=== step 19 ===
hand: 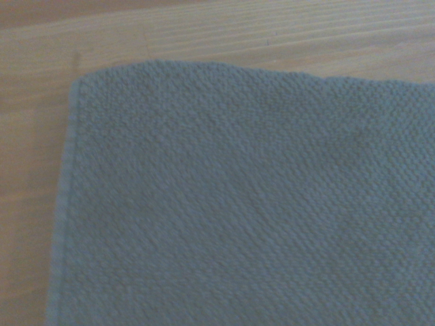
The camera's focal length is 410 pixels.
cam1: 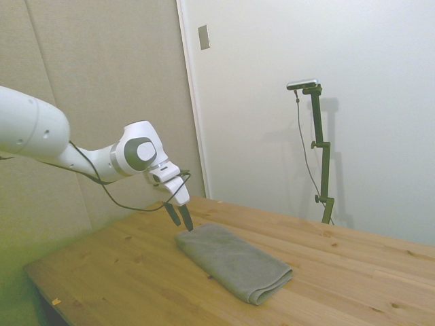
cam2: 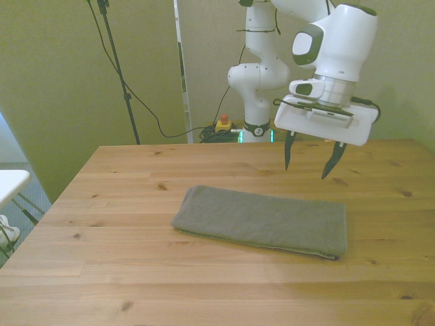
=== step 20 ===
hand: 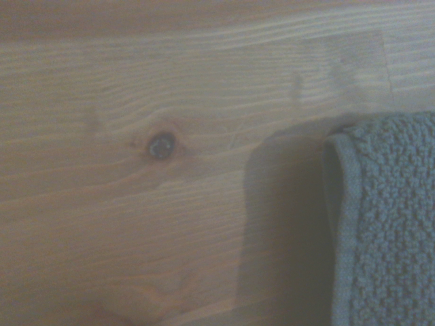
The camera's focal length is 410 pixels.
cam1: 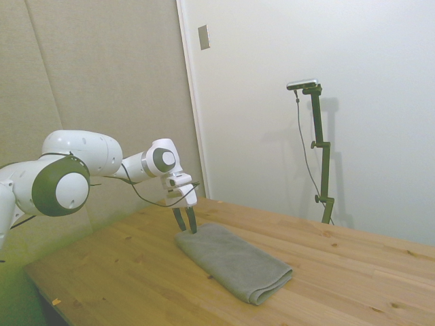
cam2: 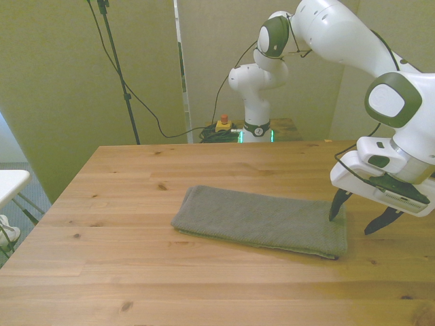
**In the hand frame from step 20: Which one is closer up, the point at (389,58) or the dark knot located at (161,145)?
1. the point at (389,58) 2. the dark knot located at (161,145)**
2

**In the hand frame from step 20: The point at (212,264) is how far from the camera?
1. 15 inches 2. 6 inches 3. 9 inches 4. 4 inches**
2

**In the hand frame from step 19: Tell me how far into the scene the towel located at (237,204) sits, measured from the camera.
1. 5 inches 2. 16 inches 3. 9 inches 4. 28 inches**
3

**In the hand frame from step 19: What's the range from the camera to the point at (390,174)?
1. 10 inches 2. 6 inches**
1

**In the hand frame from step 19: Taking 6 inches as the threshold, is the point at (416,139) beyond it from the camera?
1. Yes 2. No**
1

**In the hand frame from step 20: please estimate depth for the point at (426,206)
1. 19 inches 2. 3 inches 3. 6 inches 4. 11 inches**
3

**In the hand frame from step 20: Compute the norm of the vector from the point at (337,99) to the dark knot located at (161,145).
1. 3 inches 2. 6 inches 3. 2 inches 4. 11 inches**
1

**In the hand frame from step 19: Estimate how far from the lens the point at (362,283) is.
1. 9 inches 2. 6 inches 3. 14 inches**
1

